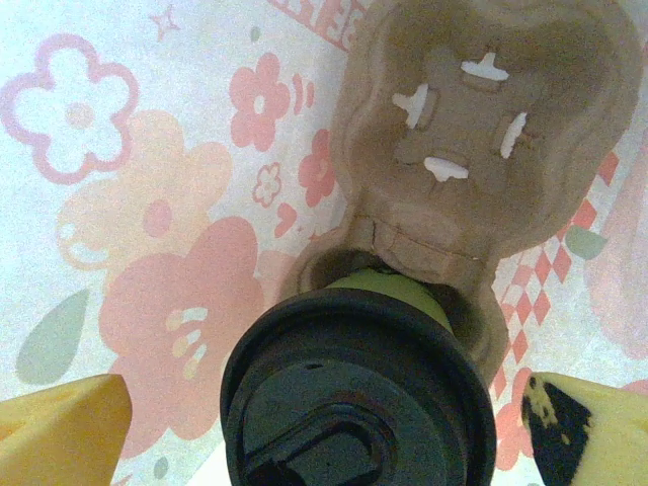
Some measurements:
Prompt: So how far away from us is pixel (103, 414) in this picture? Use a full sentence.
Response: The depth of pixel (103, 414) is 8.4 cm.

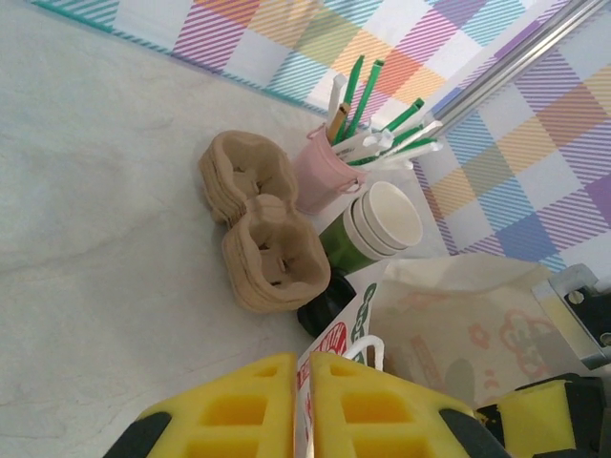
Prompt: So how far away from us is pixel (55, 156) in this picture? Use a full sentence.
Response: The depth of pixel (55, 156) is 38.8 cm.

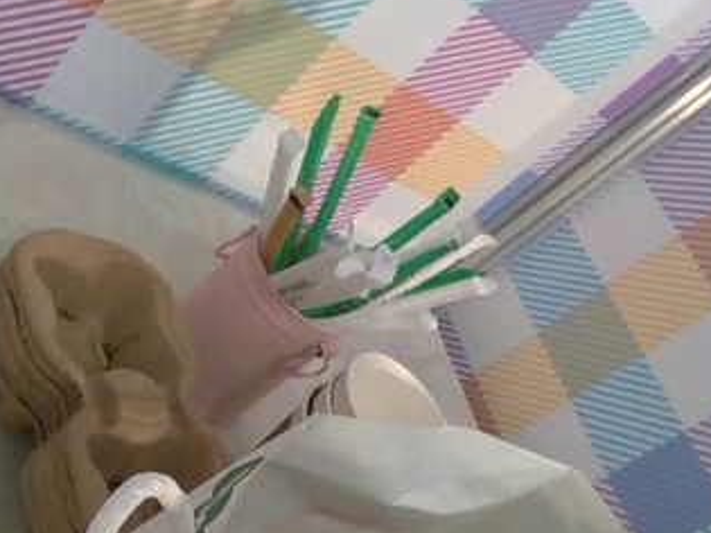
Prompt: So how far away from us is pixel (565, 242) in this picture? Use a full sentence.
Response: The depth of pixel (565, 242) is 97.6 cm.

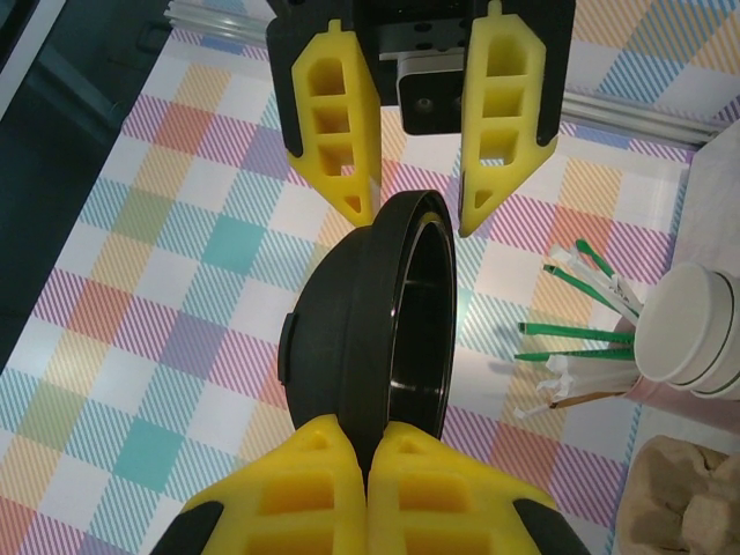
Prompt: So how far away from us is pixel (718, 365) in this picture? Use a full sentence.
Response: The depth of pixel (718, 365) is 28.1 cm.

